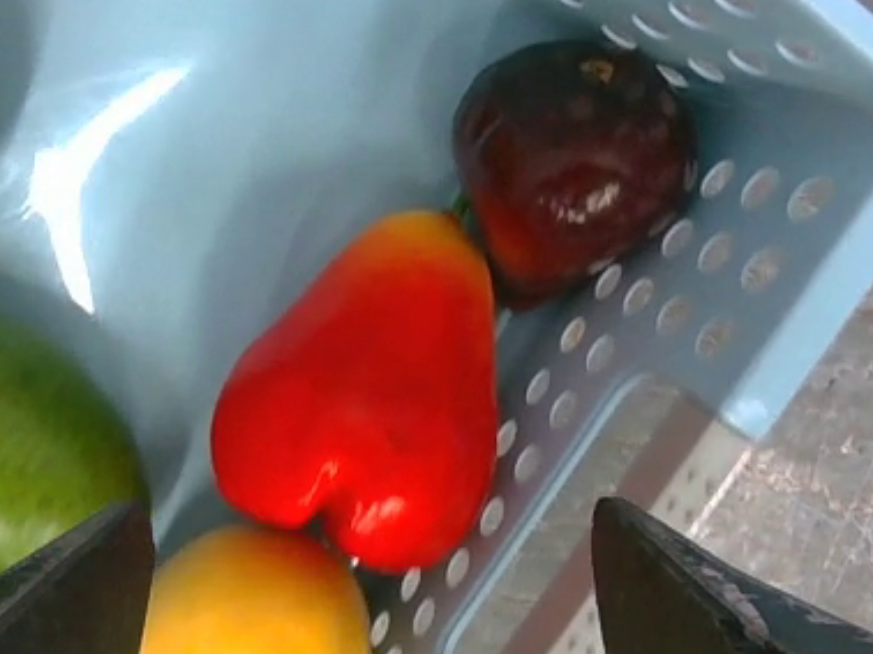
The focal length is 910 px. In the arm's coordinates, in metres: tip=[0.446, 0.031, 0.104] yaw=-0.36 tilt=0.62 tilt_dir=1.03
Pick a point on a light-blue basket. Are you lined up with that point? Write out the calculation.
Light-blue basket: pixel (232, 40)
Where the gripper would land, going straight down: (349, 458)
Error right in the picture ≈ -0.019 m
Error up in the picture ≈ 0.082 m
Picture right, in the arm's axes = (cos(yaw), sin(yaw)) = (cos(-0.36), sin(-0.36)) = (0.936, -0.352)
Picture up, in the arm's axes = (-sin(yaw), cos(yaw)) = (0.352, 0.936)
Move = error right × picture right + error up × picture up = -0.019 × (0.936, -0.352) + 0.082 × (0.352, 0.936) = (0.011, 0.083) m
New position = tip + move = (0.446, 0.031) + (0.011, 0.083) = (0.457, 0.114) m
Length of the move = √(0.011² + 0.083²) = 0.084 m
Lined up (within 0.02 m)? 0.084 ≥ 0.02, so no
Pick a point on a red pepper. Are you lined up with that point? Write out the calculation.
Red pepper: pixel (354, 417)
Where the gripper would land, going straight down: (349, 458)
Error right in the picture ≈ 0.001 m
Error up in the picture ≈ 0.008 m
Picture right, in the arm's axes = (cos(yaw), sin(yaw)) = (cos(-0.36), sin(-0.36)) = (0.936, -0.352)
Picture up, in the arm's axes = (-sin(yaw), cos(yaw)) = (0.352, 0.936)
Move = error right × picture right + error up × picture up = 0.001 × (0.936, -0.352) + 0.008 × (0.352, 0.936) = (0.004, 0.007) m
New position = tip + move = (0.446, 0.031) + (0.004, 0.007) = (0.450, 0.038) m
Length of the move = √(0.004² + 0.007²) = 0.008 m
Lined up (within 0.02 m)? 0.008 < 0.02, so yes
